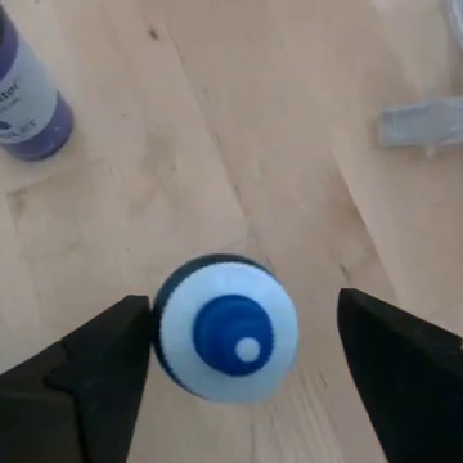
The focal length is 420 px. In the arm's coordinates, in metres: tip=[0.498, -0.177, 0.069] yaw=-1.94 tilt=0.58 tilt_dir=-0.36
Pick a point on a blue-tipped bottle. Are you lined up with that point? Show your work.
Blue-tipped bottle: at (226, 329)
Where the gripper would land: (245, 303)
Offset right in the image ≈ -0.007 m
Offset up in the image ≈ -0.007 m
Image right, in the arm's axes = (cos(yaw), sin(yaw)) = (cos(-1.94), sin(-1.94)) = (-0.361, -0.933)
Image up, in the arm's axes = (-sin(yaw), cos(yaw)) = (0.933, -0.361)
Move = offset right × image right + offset up × image up = -0.007 × (-0.361, -0.933) + (-0.007) × (0.933, -0.361) = (-0.004, 0.009) m
Goal = tip + move = (0.498, -0.177) + (-0.004, 0.009) = (0.494, -0.168) m
Length of the move = √((-0.004)² + 0.009²) = 0.010 m
Lined up (within 0.02 m)? 0.010 < 0.02, so yes
